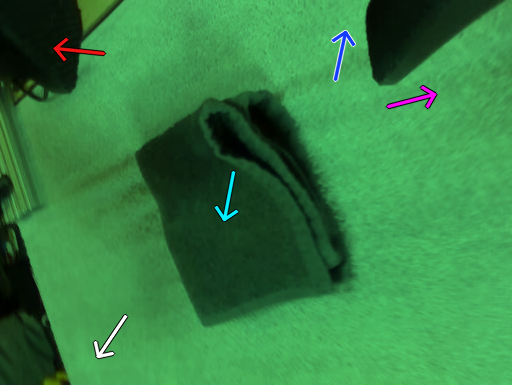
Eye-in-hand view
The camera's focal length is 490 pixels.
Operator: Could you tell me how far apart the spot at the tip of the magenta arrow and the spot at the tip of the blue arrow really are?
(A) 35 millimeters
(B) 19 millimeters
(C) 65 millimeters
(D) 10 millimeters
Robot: C
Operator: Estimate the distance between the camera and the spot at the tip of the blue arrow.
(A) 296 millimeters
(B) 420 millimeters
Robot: A
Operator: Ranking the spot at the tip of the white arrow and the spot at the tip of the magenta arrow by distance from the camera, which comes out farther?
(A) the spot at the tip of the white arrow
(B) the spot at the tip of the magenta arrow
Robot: A
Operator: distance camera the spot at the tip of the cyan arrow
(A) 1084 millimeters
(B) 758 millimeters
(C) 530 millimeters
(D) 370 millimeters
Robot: D
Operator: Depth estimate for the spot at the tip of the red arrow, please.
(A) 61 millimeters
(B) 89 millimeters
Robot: B
